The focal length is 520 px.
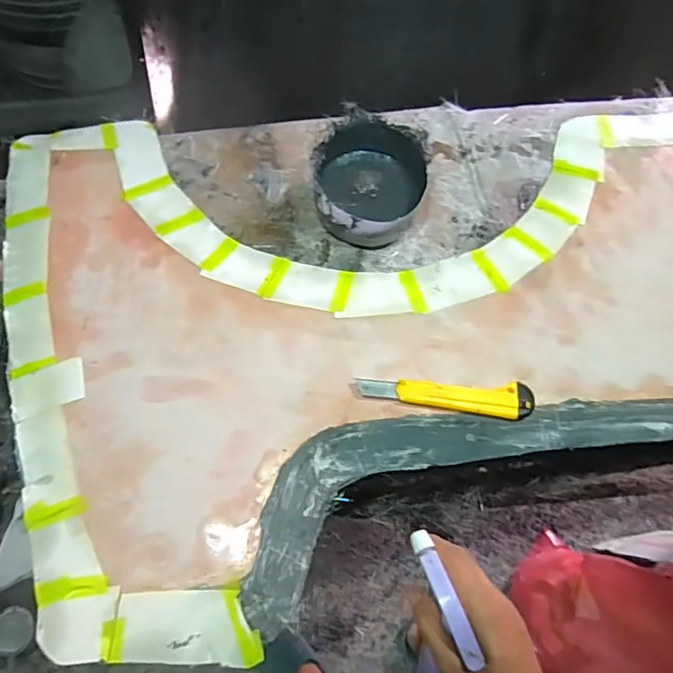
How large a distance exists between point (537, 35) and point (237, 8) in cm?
80.0

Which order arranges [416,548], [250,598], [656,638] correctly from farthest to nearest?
1. [656,638]
2. [250,598]
3. [416,548]

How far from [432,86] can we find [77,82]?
3.460 feet

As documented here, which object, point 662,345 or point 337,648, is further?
point 337,648

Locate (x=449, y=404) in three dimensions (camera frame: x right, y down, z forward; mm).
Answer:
(117, 71, 550)

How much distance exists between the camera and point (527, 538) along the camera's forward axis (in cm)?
135.2

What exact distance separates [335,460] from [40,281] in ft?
1.301

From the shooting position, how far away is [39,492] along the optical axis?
0.497m

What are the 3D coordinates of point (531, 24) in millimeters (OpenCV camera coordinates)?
(516, -829, 1410)

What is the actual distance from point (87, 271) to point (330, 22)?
3.662 feet

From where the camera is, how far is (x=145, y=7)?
121.5 cm

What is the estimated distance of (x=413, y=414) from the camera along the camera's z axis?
1.811 ft

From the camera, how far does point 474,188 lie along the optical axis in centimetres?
89.0

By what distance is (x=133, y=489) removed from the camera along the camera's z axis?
50.2 centimetres

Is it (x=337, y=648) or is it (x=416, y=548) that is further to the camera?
(x=337, y=648)

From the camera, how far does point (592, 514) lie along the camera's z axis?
1.391 m

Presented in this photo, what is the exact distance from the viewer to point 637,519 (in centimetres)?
138.9

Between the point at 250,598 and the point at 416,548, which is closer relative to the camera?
the point at 416,548

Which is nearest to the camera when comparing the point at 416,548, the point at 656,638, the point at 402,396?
the point at 416,548

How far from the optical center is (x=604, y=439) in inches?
22.08

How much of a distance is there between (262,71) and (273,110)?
0.343 feet

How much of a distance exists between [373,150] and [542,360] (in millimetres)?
435

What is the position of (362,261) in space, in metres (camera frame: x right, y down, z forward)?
(0.040, -0.118, 0.834)
